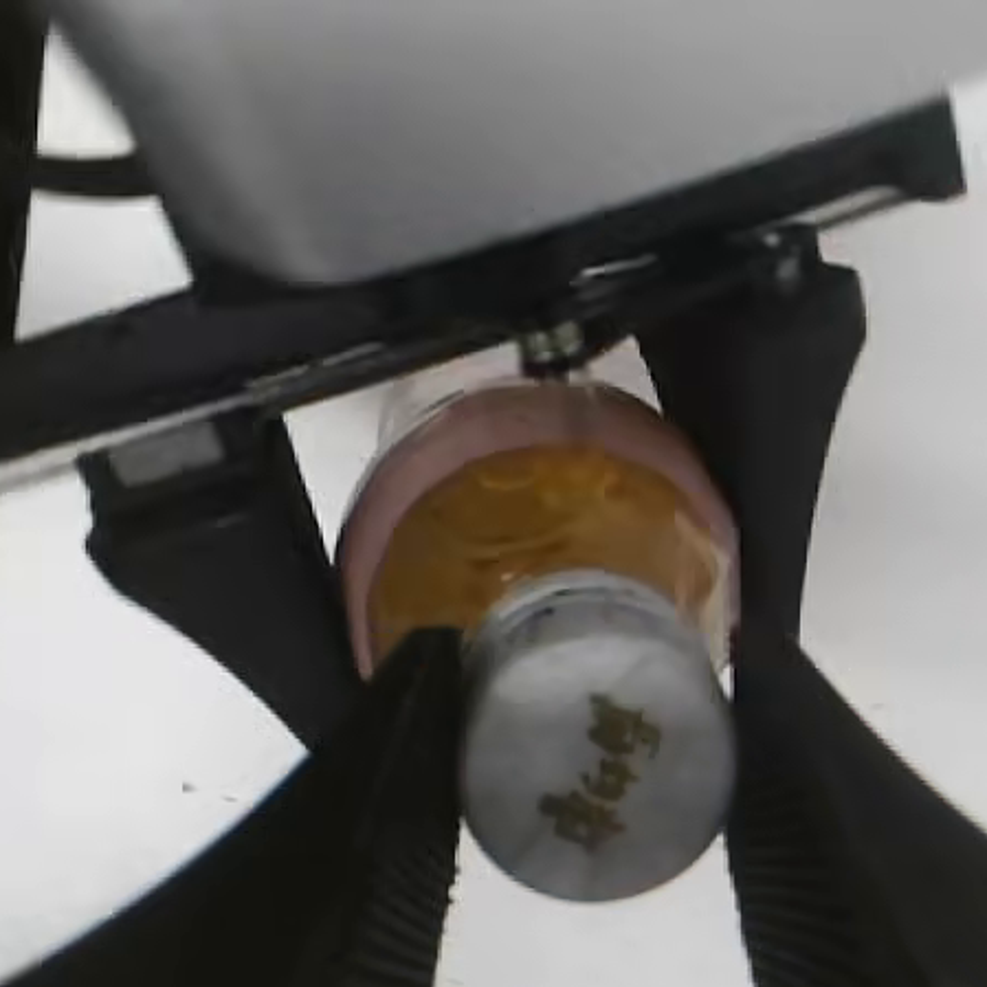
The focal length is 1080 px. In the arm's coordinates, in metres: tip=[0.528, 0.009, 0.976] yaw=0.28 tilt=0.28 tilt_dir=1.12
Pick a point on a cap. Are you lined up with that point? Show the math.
Cap: at (599, 763)
Going straight down, the gripper lands at: (600, 713)
Gap right in the picture: about -0.003 m
Gap up in the picture: about 0.003 m
Picture right, in the arm's axes = (cos(yaw), sin(yaw)) = (cos(0.28), sin(0.28)) = (0.961, 0.276)
Picture up, in the arm's axes = (-sin(yaw), cos(yaw)) = (-0.276, 0.961)
Move = gap right * picture right + gap up * picture up = -0.003 * (0.961, 0.276) + 0.003 * (-0.276, 0.961) = (-0.004, 0.002) m
New position = tip + move = (0.528, 0.009) + (-0.004, 0.002) = (0.524, 0.011) m
Distance to move = sqrt((-0.004)^2 + 0.002^2) = 0.004 m
Lined up (within 0.02 m)? 0.004 < 0.02, so yes
